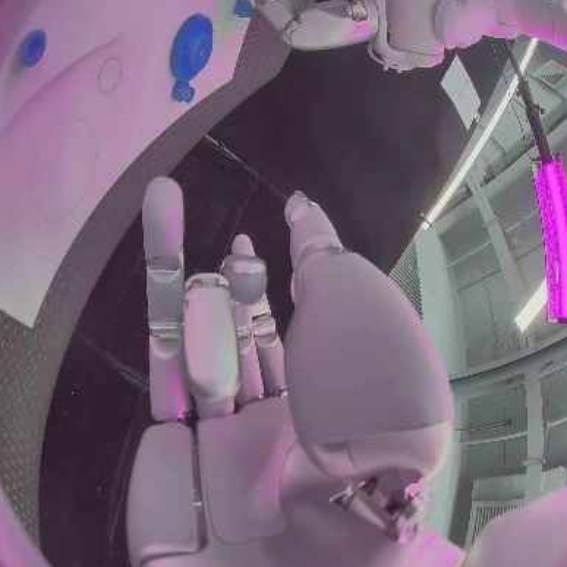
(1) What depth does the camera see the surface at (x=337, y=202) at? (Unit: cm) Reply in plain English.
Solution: The depth of the surface at (x=337, y=202) is 93.4 cm.
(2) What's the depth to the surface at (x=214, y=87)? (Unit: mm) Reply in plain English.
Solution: The depth of the surface at (x=214, y=87) is 242 mm.
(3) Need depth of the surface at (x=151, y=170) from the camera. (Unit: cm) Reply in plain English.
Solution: From where the picture was taken, the surface at (x=151, y=170) is about 20.9 cm away.
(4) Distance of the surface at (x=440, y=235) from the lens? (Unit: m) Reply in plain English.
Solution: The z-distance from the camera to the surface at (x=440, y=235) is 2.459 m.
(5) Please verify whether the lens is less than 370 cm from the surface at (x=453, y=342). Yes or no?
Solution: yes
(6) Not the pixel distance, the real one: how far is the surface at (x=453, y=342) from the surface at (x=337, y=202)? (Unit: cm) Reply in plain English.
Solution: The distance from the surface at (x=453, y=342) to the surface at (x=337, y=202) is 217.4 cm.
